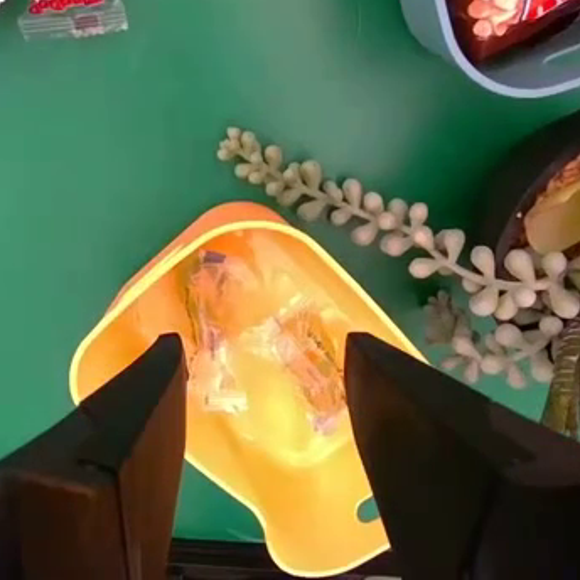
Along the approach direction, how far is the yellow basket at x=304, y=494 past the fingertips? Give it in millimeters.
103 millimeters.
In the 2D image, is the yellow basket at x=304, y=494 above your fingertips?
No.
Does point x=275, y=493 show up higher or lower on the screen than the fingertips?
Lower.
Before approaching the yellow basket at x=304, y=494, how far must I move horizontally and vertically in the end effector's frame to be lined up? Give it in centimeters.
Right: 3.2 centimeters; down: 12.7 centimeters.
